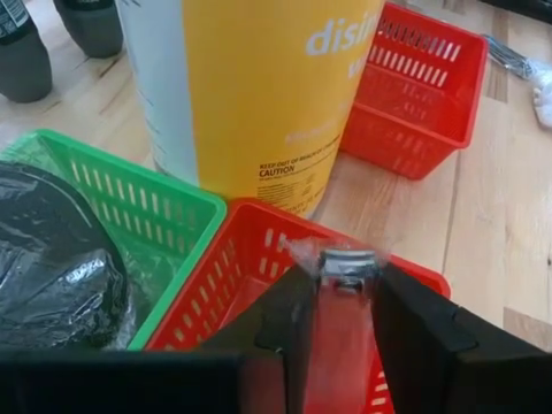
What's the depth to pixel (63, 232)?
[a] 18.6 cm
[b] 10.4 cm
[a] 18.6 cm
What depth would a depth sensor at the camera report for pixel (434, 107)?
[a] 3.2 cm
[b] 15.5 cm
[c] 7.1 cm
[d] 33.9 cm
[d] 33.9 cm
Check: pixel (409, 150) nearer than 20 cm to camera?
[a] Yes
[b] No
[b] No
